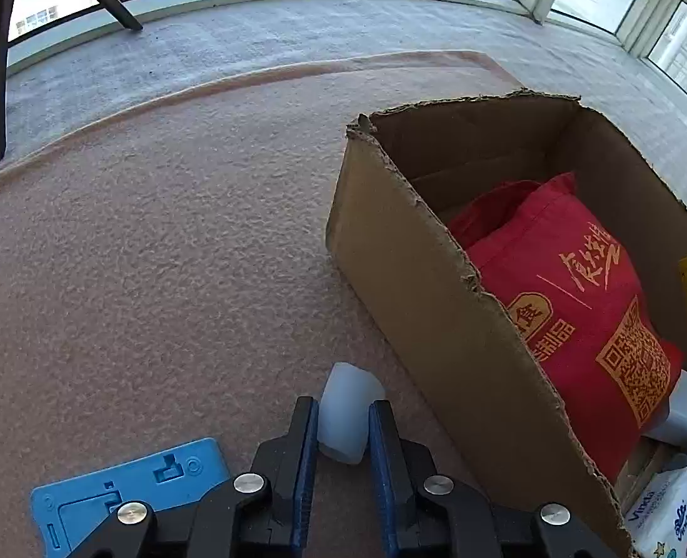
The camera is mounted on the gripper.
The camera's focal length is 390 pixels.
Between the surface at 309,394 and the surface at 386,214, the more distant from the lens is the surface at 309,394.
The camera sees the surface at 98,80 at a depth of 8.7 inches.
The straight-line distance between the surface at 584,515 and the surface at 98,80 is 14.1 inches.
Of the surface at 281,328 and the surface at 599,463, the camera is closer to the surface at 599,463.
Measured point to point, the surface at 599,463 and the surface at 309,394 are 4.0 inches apart.
